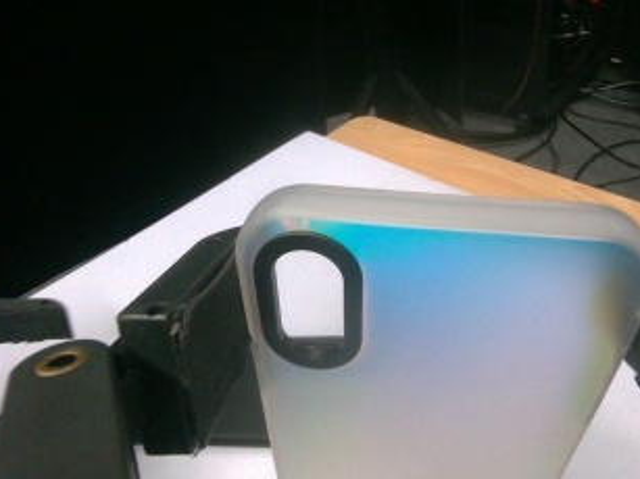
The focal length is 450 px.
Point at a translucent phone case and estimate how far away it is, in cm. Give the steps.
Position in the image: (445, 344)
Edge pixels: (249, 331), (636, 331)
Size in pixels = 636 - 249 = 387 px
Real size ≈ 6.6 cm
Distance from the camera = focal length · real size / size in pixels = 450 · 6.6 / 387 = 7.7 cm
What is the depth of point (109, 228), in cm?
99.4
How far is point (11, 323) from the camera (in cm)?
22.8
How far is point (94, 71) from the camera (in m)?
0.877
